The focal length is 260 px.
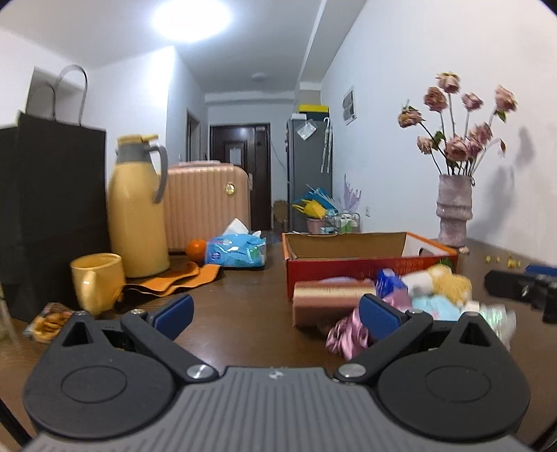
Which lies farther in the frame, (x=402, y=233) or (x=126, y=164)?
(x=402, y=233)

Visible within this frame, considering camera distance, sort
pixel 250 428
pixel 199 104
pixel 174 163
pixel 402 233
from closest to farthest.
pixel 250 428, pixel 402 233, pixel 174 163, pixel 199 104

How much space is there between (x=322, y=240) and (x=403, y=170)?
3.735 feet

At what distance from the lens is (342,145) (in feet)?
8.912

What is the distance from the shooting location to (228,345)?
0.289 metres

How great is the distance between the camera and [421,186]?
1.269 meters

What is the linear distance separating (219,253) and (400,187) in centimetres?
136.4

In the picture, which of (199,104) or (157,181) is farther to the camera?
(199,104)

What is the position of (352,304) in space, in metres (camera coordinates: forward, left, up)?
(0.282, -0.086, -0.083)

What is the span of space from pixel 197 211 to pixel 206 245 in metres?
0.140

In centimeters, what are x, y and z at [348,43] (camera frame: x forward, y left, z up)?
(207.0, -72.3, 191.6)

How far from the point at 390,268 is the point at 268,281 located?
0.231 meters

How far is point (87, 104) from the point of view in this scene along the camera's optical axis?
243.8 cm

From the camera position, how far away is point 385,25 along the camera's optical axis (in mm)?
1282

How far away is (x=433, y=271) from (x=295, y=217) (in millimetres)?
2990

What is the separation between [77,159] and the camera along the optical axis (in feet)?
1.193

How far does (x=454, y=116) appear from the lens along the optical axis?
888mm

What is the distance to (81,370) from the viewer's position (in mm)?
47

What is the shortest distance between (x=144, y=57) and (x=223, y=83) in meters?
1.690

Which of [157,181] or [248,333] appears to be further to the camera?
[157,181]

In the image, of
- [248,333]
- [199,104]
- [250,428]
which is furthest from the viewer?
[199,104]

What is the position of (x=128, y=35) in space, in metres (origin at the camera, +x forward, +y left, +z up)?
(1.925, 1.669, 2.203)

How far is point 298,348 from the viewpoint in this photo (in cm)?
28.4
